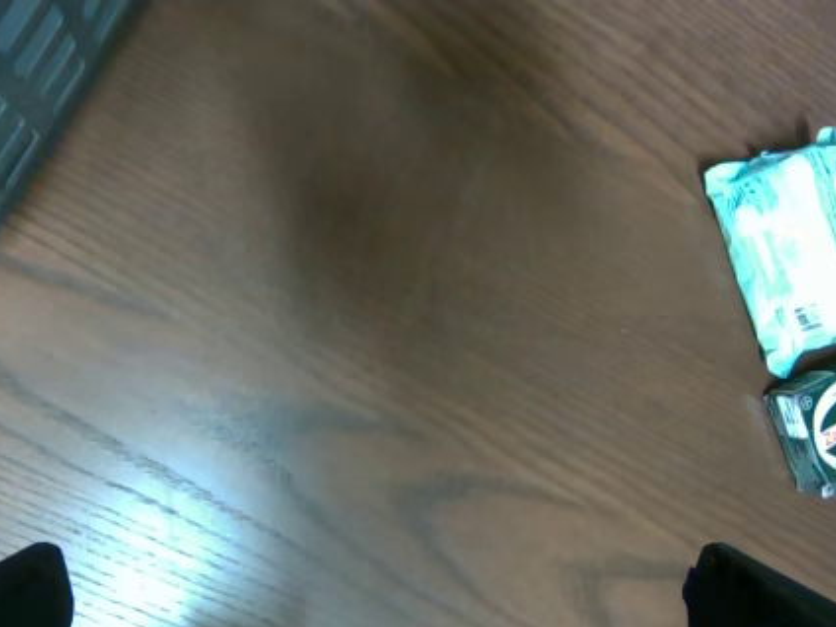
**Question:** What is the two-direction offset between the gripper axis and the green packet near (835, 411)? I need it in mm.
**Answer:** 256 millimetres to the right, 110 millimetres down.

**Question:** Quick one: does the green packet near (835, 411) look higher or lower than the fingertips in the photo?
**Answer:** Higher.

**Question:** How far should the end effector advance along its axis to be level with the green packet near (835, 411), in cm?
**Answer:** 23.3 centimetres.

